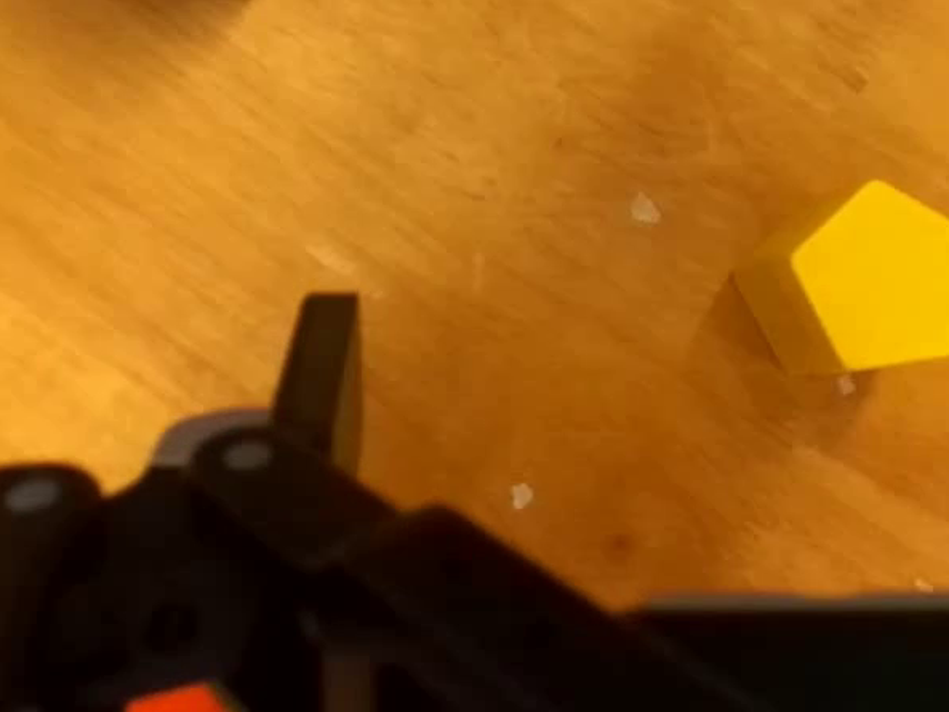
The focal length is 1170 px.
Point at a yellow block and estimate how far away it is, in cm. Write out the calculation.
Pixel: (860, 282)
Endpoints: (830, 214), (910, 360)
Span in pixels = sqrt((910 - 830)^2 + (360 - 214)^2) = 166 px
Physical span: about 3.5 cm
Distance from the camera = focal length * physical span / span in pixels = 1170 * 3.5 / 166 = 24.7 cm
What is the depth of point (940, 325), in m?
0.25
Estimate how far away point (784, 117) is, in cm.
28.9
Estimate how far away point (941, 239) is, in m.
0.25
